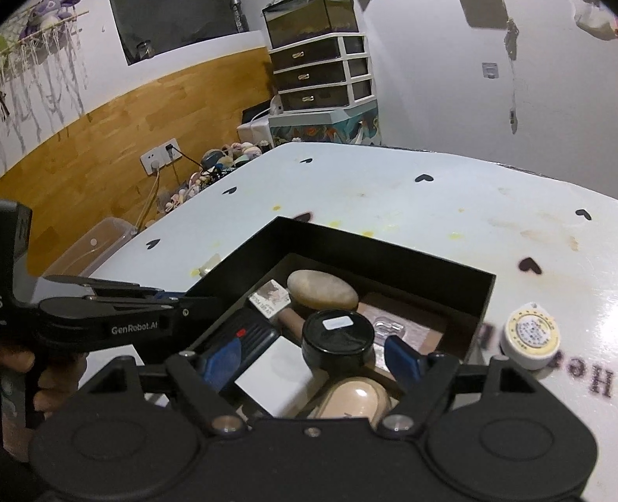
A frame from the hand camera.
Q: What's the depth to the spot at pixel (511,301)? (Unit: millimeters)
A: Approximately 209 mm.
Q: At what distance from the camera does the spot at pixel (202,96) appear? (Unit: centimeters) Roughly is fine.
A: The spot at pixel (202,96) sits about 105 cm away.
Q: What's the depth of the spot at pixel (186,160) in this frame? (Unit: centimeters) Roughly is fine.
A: Roughly 109 cm from the viewpoint.
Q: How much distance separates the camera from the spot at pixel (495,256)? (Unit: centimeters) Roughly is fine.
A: The spot at pixel (495,256) sits about 25 cm away.
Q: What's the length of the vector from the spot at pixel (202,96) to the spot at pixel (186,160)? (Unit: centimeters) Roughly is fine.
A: Close to 29 cm.
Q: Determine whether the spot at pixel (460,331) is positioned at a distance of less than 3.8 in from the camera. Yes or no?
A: No
